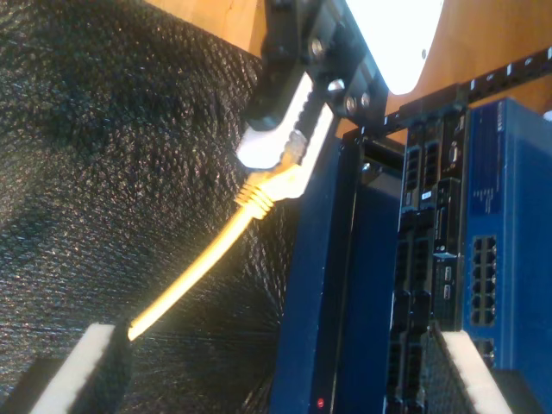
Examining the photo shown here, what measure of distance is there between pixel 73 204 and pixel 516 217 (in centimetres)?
42.6

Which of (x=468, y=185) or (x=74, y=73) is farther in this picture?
(x=468, y=185)

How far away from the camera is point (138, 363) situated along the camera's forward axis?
1.687 ft

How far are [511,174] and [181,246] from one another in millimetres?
344

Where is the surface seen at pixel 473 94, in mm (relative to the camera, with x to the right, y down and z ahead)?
(211, -122, 584)

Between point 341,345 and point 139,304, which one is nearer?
point 139,304

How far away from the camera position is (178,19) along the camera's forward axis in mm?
577

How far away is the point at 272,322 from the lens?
24.05 inches

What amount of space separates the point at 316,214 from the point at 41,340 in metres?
0.375

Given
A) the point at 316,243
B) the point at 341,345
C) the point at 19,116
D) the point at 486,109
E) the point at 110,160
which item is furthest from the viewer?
the point at 316,243

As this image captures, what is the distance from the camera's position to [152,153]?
0.546 m

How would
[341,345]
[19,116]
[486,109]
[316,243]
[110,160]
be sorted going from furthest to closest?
[316,243]
[341,345]
[486,109]
[110,160]
[19,116]

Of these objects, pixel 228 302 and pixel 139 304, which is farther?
pixel 228 302

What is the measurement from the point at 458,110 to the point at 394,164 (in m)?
0.196

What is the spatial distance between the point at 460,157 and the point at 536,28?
2747mm

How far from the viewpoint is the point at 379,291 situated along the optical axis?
0.704 metres

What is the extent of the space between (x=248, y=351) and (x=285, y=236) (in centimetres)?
14.0

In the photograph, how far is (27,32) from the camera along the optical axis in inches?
19.17

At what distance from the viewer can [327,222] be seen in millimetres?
728

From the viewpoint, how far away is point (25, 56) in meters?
0.485

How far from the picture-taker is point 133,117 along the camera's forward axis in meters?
0.537

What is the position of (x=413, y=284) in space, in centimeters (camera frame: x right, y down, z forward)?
(14.0, 8.5, 56.3)

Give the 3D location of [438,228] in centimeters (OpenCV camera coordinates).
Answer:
(16.4, 2.4, 55.3)
